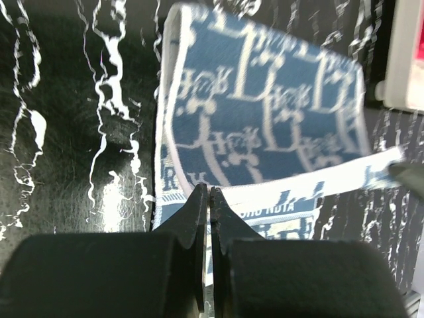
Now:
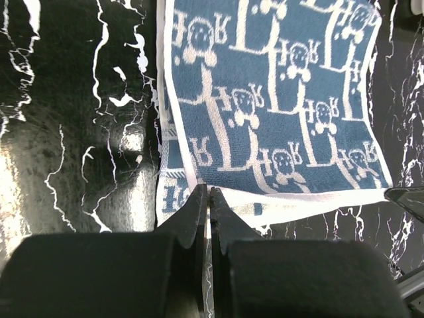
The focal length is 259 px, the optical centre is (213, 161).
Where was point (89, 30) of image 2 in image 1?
[89, 141]
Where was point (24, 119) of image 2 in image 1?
[21, 225]
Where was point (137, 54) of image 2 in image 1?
[131, 158]
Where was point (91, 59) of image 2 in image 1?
[88, 167]
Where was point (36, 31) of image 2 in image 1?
[40, 147]
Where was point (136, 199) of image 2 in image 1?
hidden
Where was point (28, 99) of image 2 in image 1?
[27, 207]
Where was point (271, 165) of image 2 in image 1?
hidden
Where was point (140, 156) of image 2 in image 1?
hidden
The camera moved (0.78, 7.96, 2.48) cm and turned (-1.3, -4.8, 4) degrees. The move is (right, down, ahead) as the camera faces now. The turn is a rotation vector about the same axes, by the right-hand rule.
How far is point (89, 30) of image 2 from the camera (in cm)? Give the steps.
Match in image 1: (89, 141)
Lens distortion: small
With the camera's turn undone = (89, 141) rotated by (1.3, 4.8, -4) degrees = (113, 144)
Shift in y = 144 − 30 = 114 px
Pixels from centre = 144 − 161 = -17 px
Depth = (focal length × move down − pixels from centre × move ahead) / shift = (259 × 7.96 − (-17) × 2.48) / 114 = (2061.64 − (-42.16)) / 114 = 2103.8 / 114 = 18.5 cm
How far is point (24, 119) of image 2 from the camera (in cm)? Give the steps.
Match in image 1: (21, 225)
Lens distortion: small
With the camera's turn undone = (21, 225) rotated by (1.3, 4.8, -4) degrees = (58, 227)
Shift in y = 227 − 119 = 108 px
Pixels from centre = 227 − 161 = 66 px
Depth = (focal length × move down − pixels from centre × move ahead) / shift = (259 × 7.96 − 66 × 2.48) / 108 = (2061.64 − 163.68) / 108 = 1897.96 / 108 = 17.6 cm
